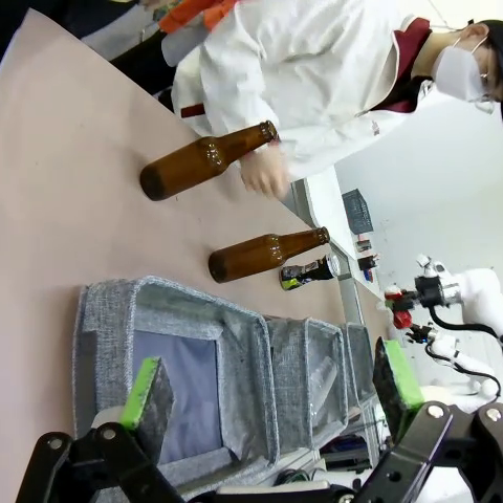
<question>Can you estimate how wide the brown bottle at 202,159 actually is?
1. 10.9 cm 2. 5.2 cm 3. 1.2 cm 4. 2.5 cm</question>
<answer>2</answer>
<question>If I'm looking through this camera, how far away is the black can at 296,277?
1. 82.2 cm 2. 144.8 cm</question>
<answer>1</answer>
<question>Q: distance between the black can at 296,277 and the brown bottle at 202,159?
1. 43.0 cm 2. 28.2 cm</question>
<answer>1</answer>
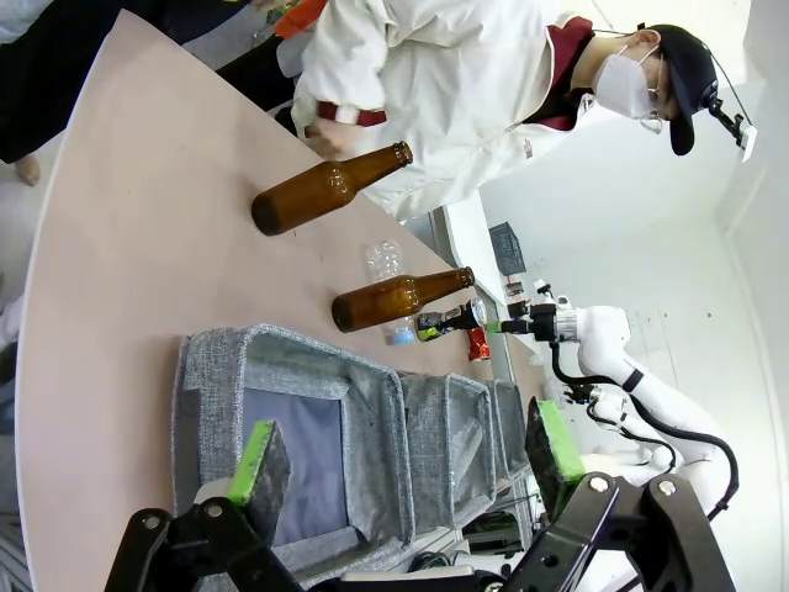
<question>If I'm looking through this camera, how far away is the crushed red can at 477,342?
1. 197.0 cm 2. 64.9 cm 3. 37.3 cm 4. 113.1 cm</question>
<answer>4</answer>
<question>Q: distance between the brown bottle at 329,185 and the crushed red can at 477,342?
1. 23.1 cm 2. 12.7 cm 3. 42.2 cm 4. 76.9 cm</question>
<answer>4</answer>
